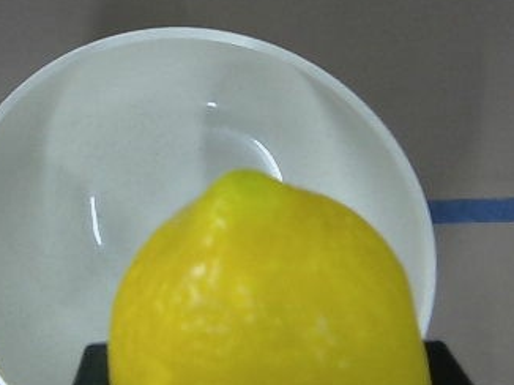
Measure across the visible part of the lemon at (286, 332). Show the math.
Physical size ≈ 5.7 cm
Endpoints: (109, 332), (418, 332)
Size in the image = 418 − 109 = 309 px
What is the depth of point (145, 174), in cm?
29.3
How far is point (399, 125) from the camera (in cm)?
28.1
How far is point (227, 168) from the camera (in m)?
0.289
